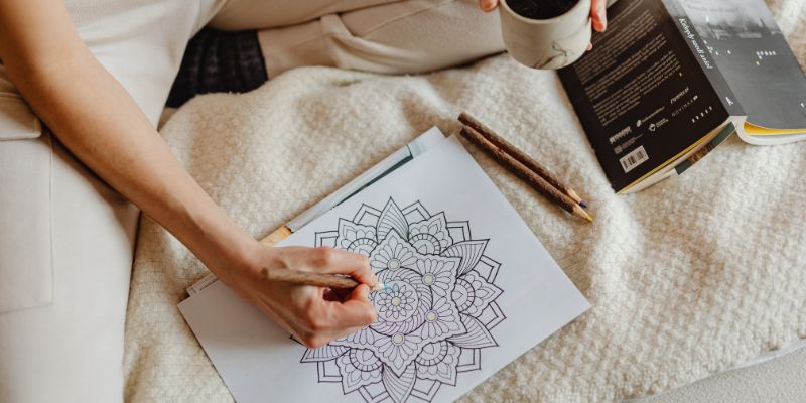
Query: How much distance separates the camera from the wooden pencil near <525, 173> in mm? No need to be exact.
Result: 923
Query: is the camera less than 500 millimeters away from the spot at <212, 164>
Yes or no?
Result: No.
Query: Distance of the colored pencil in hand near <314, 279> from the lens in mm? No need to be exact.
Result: 774
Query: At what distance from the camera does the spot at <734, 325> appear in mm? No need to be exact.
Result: 858
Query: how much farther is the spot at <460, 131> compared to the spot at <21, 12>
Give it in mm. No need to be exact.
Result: 153
